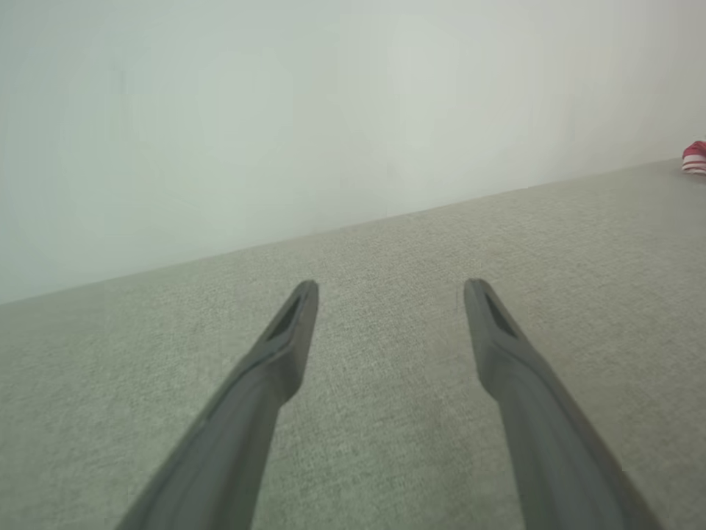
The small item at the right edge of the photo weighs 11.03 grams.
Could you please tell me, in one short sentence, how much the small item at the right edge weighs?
The small item at the right edge weighs 11.03 grams.
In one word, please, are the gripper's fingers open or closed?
Open
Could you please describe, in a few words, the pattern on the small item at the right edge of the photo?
Red and white stripes
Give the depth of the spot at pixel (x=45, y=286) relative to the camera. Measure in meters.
0.415
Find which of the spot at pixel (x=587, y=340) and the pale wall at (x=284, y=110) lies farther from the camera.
pale wall at (x=284, y=110)
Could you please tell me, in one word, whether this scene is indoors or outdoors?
Indoors
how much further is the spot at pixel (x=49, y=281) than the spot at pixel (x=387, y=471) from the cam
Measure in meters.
0.295
